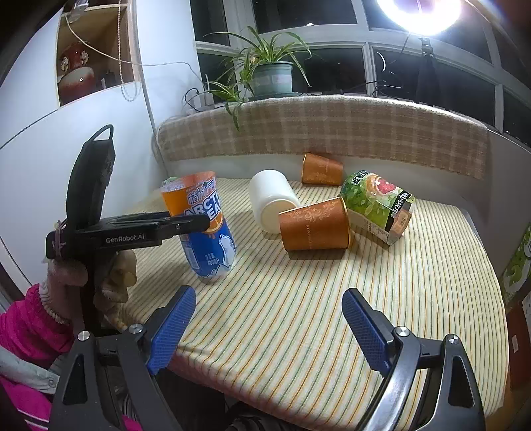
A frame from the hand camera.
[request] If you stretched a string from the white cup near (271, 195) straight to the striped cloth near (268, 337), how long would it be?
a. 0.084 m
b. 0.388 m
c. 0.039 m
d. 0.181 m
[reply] d
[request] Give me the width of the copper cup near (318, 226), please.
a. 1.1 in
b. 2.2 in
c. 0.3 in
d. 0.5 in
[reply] b
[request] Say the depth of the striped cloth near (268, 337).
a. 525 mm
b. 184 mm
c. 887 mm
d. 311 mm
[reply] b
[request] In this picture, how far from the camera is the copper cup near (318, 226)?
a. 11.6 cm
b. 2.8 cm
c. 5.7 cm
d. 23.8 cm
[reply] d
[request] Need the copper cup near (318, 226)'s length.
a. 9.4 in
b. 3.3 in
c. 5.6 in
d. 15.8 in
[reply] b
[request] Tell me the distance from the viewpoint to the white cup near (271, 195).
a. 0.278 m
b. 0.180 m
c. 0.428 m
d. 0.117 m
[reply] a
